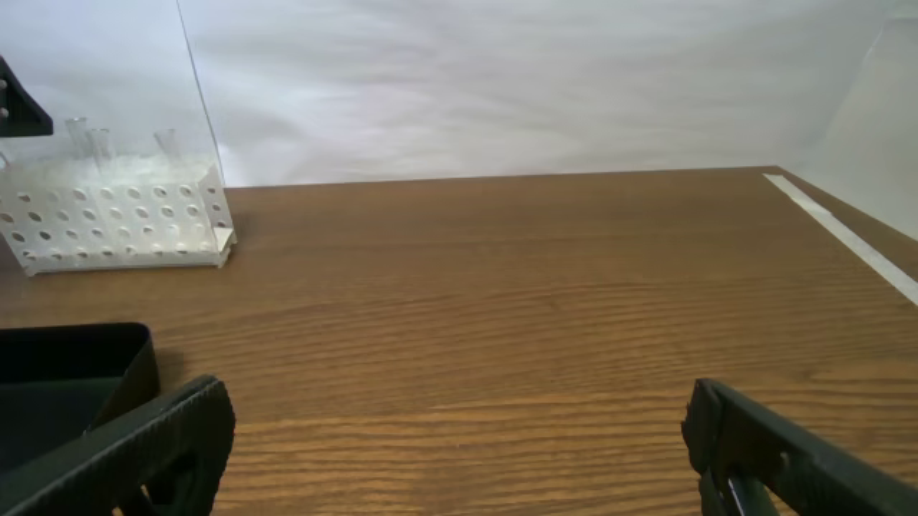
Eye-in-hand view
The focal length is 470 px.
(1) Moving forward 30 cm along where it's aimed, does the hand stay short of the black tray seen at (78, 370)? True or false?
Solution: False
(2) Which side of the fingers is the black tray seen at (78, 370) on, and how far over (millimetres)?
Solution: 276 mm left
